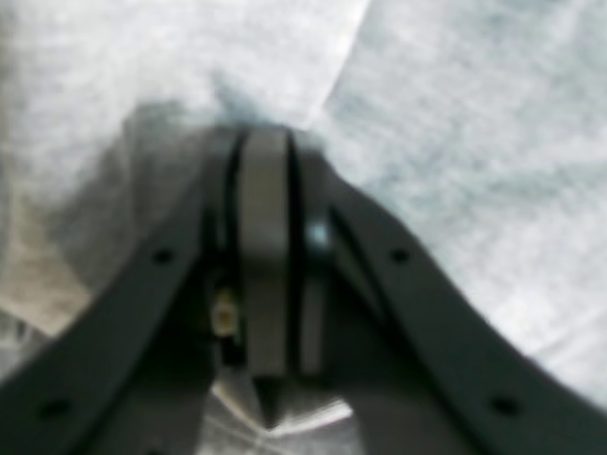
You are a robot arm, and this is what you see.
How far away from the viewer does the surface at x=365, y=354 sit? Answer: Approximately 8.3 centimetres.
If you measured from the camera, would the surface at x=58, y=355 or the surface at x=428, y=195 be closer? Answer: The surface at x=58, y=355.
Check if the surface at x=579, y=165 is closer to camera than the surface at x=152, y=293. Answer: Nope.
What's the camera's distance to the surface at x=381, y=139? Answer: Approximately 12.5 centimetres.
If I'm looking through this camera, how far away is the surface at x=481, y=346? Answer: Approximately 6.9 centimetres.
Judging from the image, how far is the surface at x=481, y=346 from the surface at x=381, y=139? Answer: Approximately 6.5 centimetres.
